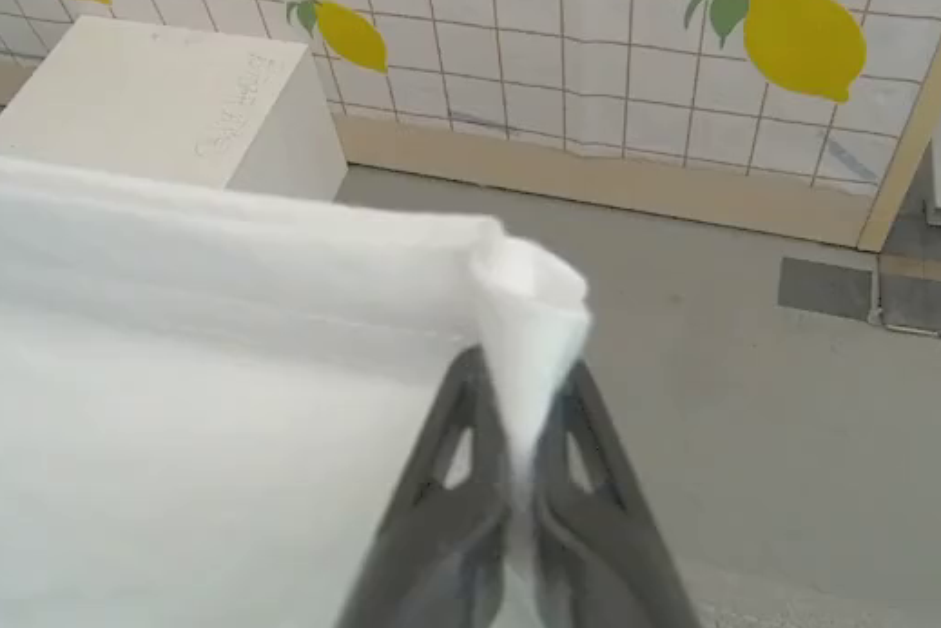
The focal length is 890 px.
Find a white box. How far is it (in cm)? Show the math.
Pixel: (156, 100)
Endpoints: (22, 85), (332, 124)
Size in pixels = sqrt((332 - 22)^2 + (124 - 85)^2) = 312 px
True size: about 25.3 cm
Distance from the camera = focal length * true size / size in pixels = 890 * 25.3 / 312 = 72.2 cm
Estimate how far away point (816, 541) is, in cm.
60.4
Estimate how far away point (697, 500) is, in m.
0.629
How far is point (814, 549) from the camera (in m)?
0.601
